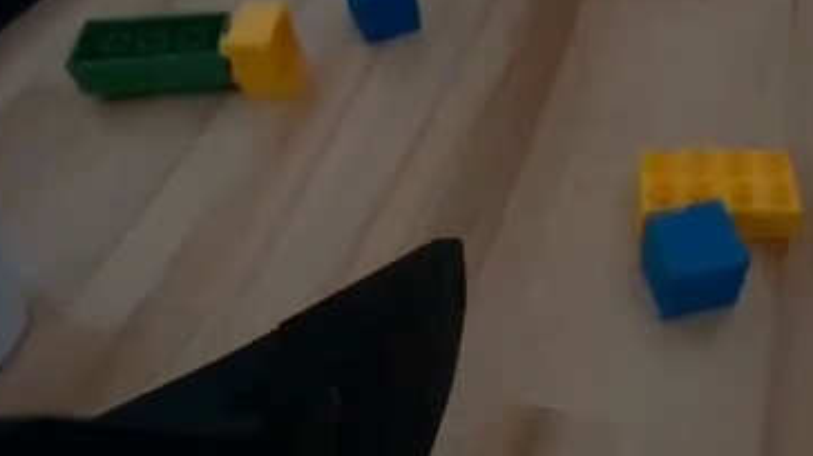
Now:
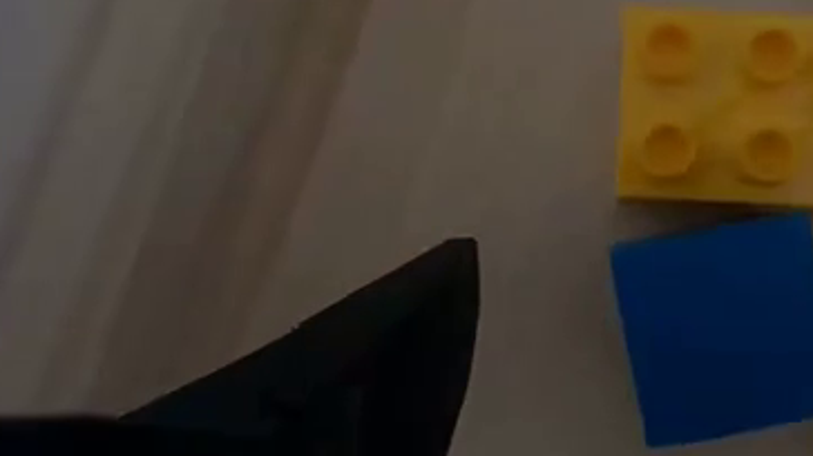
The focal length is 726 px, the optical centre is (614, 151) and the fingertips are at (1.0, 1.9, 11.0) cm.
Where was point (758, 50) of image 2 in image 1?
[693, 160]
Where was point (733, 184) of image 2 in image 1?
[691, 201]
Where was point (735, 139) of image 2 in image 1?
[690, 186]
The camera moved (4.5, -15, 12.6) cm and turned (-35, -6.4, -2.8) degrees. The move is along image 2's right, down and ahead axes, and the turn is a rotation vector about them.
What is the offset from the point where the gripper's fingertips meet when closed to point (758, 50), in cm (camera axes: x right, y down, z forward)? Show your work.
Match in image 1: (693, 160)
Lens distortion: small
With the camera's turn undone = (693, 160) rotated by (35, 6.4, 2.8) degrees = (817, -342)
Disparity in y = -342 - 50 = -392 px
Pixels from centre = -342 - 151 = -493 px
Depth = (focal length × move down - pixels from centre × move ahead) / disparity = (726 × (-15) - (-493) × 12.6) / (-392) = (-10890 - (-6211.8)) / (-392) = -4678.2 / (-392) = 11.9 cm
Right of the camera = (x - centre x) × depth / focal length = (758 - 614) × 11.9 / 726 = 2.4 cm
Down from the camera = (y - centre y) × depth / focal length = (50 - 151) × 11.9 / 726 = -1.7 cm
From the fingertips = (right, down, depth) - fingertips = (2.4, -1.7, 11.9) - (1.0, 1.9, 11.0) = (1.4, -3.6, 0.9) cm
Between the fingers? no
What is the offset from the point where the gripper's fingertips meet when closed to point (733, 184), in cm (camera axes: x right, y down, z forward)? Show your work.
Match in image 1: (691, 201)
Lens distortion: small
With the camera's turn undone = (691, 201) rotated by (35, 6.4, 2.8) degrees = (806, -284)
Disparity in y = -284 - 184 = -468 px
Pixels from centre = -284 - 151 = -435 px
Depth = (focal length × move down - pixels from centre × move ahead) / disparity = (726 × (-15) - (-435) × 12.6) / (-468) = (-10890 - (-5481)) / (-468) = -5409 / (-468) = 11.6 cm
Right of the camera = (x - centre x) × depth / focal length = (733 - 614) × 11.6 / 726 = 1.9 cm
Down from the camera = (y - centre y) × depth / focal length = (184 - 151) × 11.6 / 726 = 0.5 cm
From the fingertips = (right, down, depth) - fingertips = (1.9, 0.5, 11.6) - (1.0, 1.9, 11.0) = (0.9, -1.4, 0.6) cm
Between the fingers? maybe
